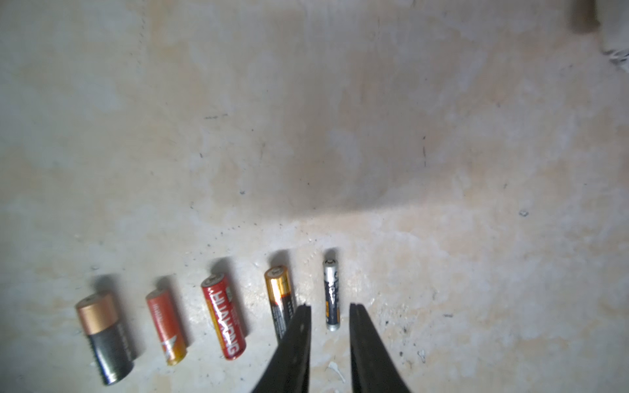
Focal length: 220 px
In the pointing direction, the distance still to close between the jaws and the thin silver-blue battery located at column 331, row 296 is 0.03 metres.
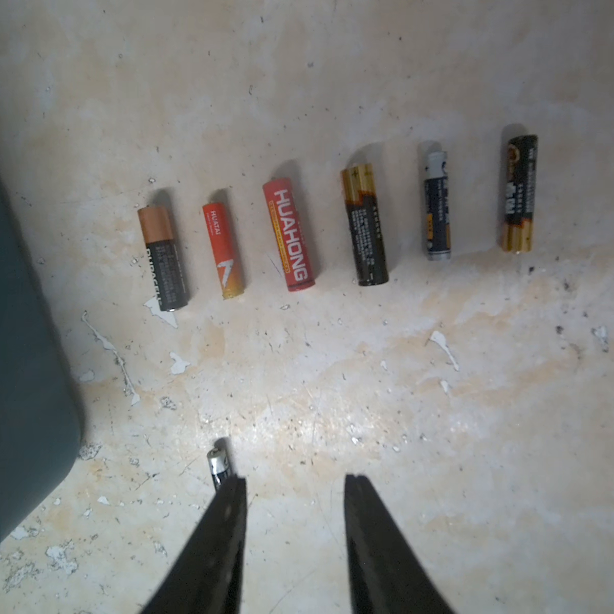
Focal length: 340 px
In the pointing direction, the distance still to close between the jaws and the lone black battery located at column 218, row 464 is 0.07 metres.
